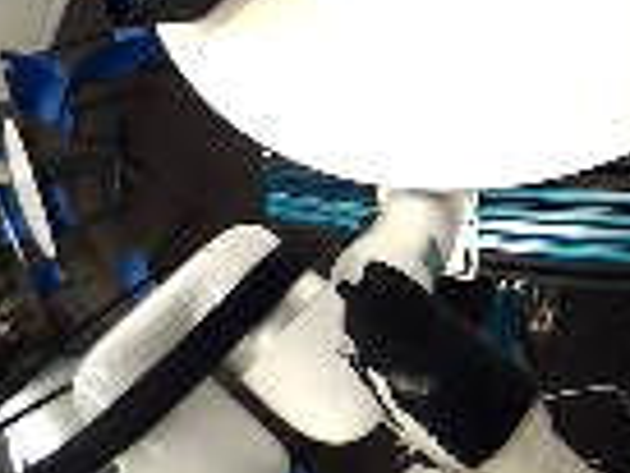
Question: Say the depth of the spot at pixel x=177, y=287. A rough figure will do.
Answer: 26 cm

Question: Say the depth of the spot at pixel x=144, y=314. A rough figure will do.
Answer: 24 cm

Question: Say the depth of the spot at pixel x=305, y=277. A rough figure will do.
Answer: 28 cm

